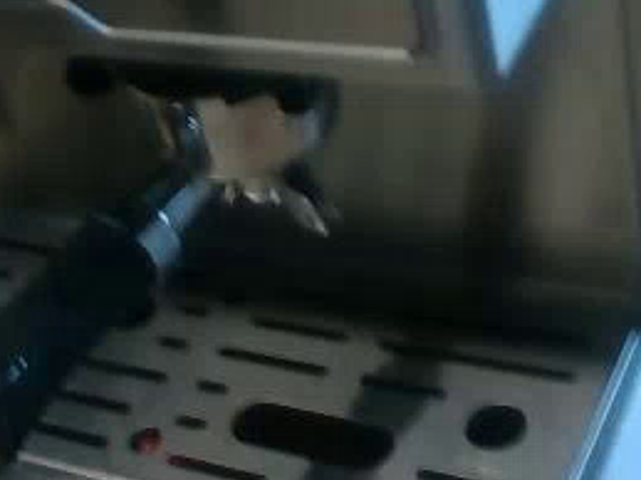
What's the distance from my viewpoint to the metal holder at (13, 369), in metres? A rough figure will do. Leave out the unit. 0.38
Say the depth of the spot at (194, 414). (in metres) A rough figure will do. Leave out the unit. 0.50
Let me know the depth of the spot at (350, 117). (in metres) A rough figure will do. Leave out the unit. 0.49
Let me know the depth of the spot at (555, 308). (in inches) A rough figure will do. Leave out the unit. 20
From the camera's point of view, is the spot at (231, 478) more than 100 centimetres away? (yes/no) No.
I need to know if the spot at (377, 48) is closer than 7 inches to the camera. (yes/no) No.
